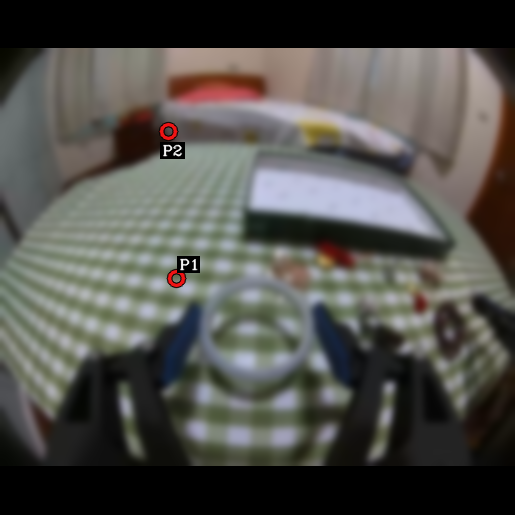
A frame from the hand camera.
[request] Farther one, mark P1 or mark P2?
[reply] Mark P2.
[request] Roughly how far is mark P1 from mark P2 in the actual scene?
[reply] 199.8 centimetres.
